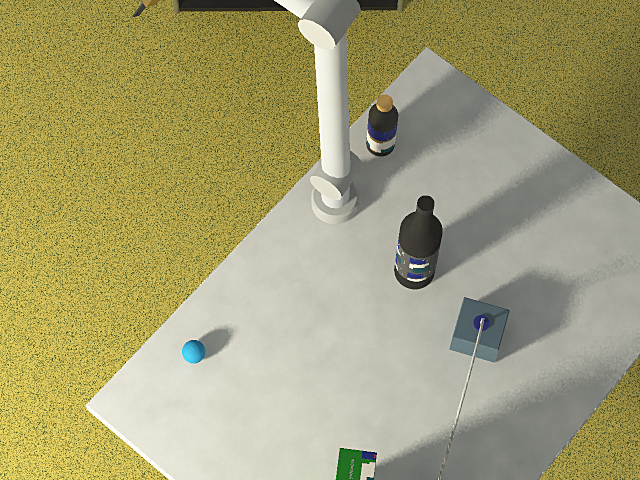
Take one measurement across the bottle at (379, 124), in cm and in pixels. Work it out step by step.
Actual size ≈ 5.2 cm
Edge pixels: (368, 124), (396, 126)
Apparent size = √((396 - 368)² + (126 - 124)²) = 28 px
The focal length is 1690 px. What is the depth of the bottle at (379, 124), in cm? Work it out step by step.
Depth = focal length · actual size / apparent size = 1690 · 5.2 / 28 = 313.9 cm
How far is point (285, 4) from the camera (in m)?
2.65
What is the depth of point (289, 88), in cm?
406.1
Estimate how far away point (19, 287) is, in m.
3.85
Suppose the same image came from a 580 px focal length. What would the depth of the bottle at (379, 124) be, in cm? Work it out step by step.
Depth = focal length · actual size / apparent size = 580 · 5.2 / 28 = 107.7 cm
